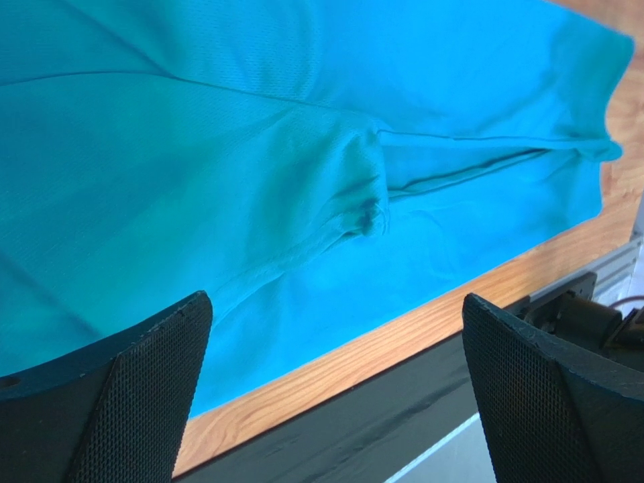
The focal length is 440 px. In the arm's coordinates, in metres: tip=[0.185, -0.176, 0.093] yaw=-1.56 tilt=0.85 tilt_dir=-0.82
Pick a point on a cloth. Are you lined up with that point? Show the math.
Cloth: at (282, 153)
Where the gripper would land if it went straight down: (224, 238)
Gap right in the picture ≈ 0.033 m
Gap up in the picture ≈ 0.039 m
Picture right, in the arm's axes = (cos(yaw), sin(yaw)) = (cos(-1.56), sin(-1.56)) = (0.011, -1.000)
Picture up, in the arm's axes = (-sin(yaw), cos(yaw)) = (1.000, 0.011)
Move = gap right · picture right + gap up · picture up = 0.033 · (0.011, -1.000) + 0.039 · (1.000, 0.011) = (0.039, -0.033) m
New position = tip + move = (0.185, -0.176) + (0.039, -0.033) = (0.224, -0.209) m
Distance to move = √(0.039² + (-0.033)²) = 0.051 m
Lined up (within 0.02 m)? 0.051 ≥ 0.02, so no
